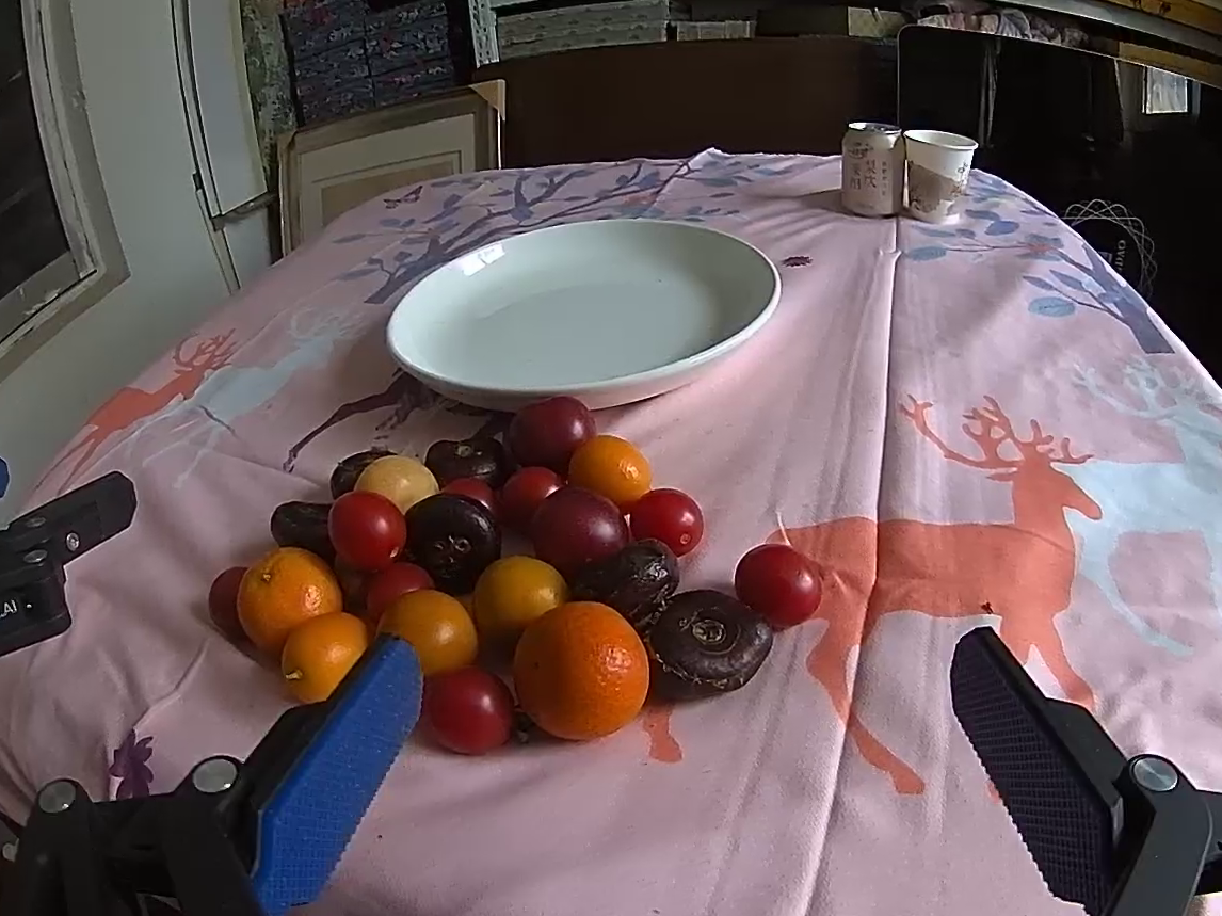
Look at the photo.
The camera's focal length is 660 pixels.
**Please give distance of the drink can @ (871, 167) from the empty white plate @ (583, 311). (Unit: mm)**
Just about 336 millimetres.

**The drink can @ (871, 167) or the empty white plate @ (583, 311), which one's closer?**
The nearer one is the empty white plate.

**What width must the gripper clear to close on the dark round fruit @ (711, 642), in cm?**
Around 3.8 centimetres across.

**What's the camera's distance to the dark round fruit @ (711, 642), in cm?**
Approximately 21.3 centimetres.

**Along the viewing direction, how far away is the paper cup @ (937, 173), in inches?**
About 21.9 inches.

